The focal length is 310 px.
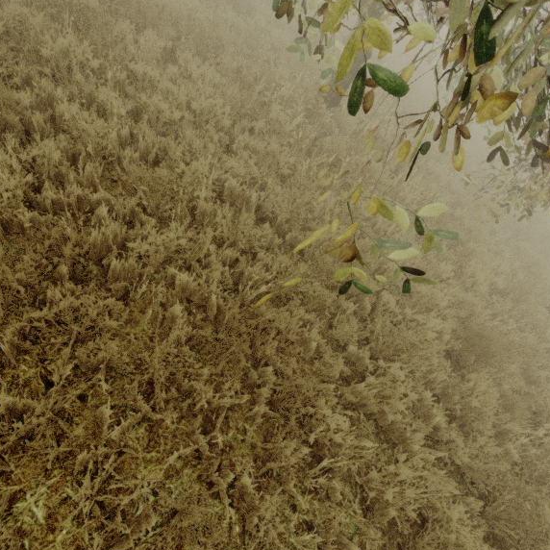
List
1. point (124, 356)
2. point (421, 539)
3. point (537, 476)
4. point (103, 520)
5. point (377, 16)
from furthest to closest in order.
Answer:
point (377, 16) > point (537, 476) > point (421, 539) > point (124, 356) > point (103, 520)

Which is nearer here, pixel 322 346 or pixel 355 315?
pixel 322 346

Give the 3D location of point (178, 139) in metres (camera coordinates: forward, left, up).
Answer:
(4.33, 1.35, 1.87)

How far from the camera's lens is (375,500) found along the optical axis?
3016 mm

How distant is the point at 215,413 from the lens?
2.83m

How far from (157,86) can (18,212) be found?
3.27 metres

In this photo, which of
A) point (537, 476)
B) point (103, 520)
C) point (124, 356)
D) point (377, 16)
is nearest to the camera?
point (103, 520)

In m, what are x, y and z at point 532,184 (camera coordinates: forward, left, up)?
(4.31, -3.51, 1.23)

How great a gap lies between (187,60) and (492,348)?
686cm

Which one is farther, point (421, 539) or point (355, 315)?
point (355, 315)

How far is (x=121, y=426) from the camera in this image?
2.28 meters

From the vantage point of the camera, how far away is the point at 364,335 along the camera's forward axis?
13.5ft

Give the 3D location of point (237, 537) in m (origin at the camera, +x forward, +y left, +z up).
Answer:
(2.38, 0.30, -2.10)

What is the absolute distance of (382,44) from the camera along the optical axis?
43.2 inches

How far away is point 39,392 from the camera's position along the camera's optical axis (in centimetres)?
234

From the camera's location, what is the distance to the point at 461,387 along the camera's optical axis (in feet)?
13.4

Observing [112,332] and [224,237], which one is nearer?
[112,332]

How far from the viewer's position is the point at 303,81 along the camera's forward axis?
23.2ft

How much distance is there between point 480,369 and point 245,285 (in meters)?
3.79

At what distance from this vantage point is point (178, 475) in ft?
7.99

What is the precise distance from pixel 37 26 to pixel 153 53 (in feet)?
6.60

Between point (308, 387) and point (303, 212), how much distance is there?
242 centimetres

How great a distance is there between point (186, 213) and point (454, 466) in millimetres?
4410
